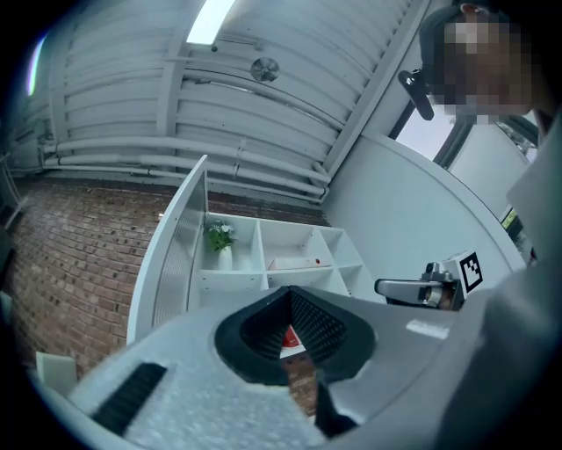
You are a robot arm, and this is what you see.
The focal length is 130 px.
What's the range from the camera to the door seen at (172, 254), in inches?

9.3in

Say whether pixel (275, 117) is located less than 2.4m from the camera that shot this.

yes

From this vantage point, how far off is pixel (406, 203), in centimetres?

83.1cm

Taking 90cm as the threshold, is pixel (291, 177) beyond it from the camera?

yes

